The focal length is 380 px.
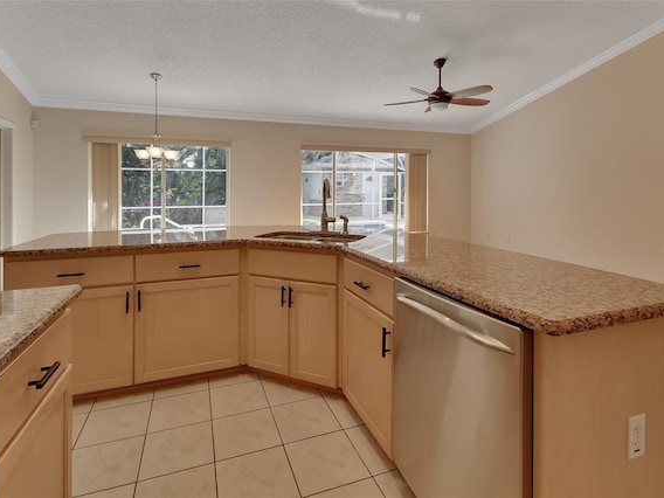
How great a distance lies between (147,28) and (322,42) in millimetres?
1449

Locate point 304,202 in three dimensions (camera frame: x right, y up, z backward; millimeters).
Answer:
(-440, 739, -6131)

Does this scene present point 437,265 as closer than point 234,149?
Yes

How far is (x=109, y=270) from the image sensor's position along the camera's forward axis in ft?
6.58

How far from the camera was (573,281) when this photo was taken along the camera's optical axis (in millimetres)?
1126

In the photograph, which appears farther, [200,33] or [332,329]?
[200,33]

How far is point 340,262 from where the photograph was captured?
6.75 ft

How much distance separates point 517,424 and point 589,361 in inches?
8.5

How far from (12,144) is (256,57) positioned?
2710 mm

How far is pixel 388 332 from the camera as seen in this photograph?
59.4 inches

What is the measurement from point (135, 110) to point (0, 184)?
1886 millimetres

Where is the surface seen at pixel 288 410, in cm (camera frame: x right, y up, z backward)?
(-23, -85, -202)

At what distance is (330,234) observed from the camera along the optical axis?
8.92 ft

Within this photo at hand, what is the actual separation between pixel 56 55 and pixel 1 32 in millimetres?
480

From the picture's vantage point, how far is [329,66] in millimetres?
3943

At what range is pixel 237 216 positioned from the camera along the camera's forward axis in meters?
5.67

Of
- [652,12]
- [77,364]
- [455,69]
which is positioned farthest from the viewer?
[455,69]

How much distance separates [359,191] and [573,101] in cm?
321

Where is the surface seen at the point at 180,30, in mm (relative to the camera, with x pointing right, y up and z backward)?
(-1258, 1812, -3180)

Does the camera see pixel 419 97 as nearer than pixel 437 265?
No

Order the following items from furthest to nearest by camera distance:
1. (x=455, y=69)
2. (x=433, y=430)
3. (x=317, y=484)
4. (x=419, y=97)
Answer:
1. (x=419, y=97)
2. (x=455, y=69)
3. (x=317, y=484)
4. (x=433, y=430)

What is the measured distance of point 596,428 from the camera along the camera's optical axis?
88 centimetres

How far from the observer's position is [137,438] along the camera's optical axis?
1.78 m
